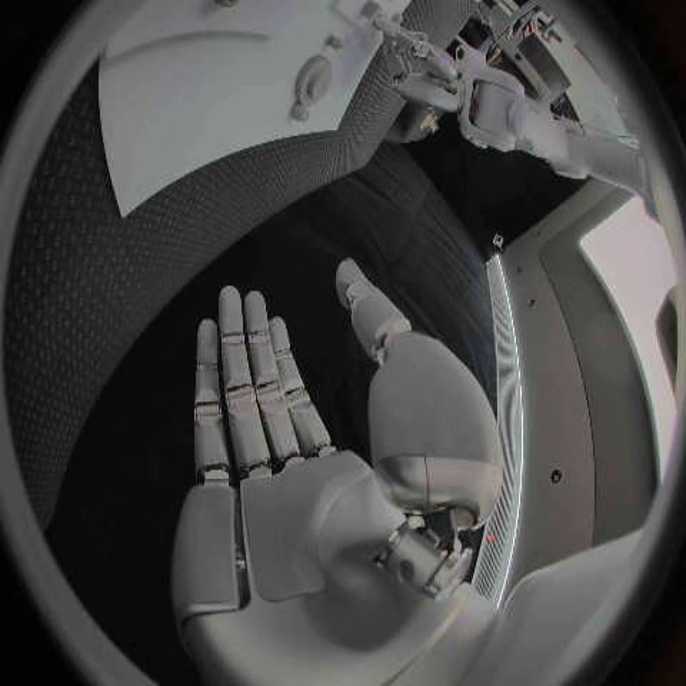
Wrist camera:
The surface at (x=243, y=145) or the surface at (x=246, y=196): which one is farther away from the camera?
The surface at (x=246, y=196)
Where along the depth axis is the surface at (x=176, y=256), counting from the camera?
19.3 cm
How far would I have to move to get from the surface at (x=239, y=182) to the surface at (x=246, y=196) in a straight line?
3.7 cm
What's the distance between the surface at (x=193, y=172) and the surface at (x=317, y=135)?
25.2 cm
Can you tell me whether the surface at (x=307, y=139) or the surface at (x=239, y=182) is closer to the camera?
The surface at (x=239, y=182)
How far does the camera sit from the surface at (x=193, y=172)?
14.0 cm
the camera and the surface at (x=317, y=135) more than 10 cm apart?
Yep
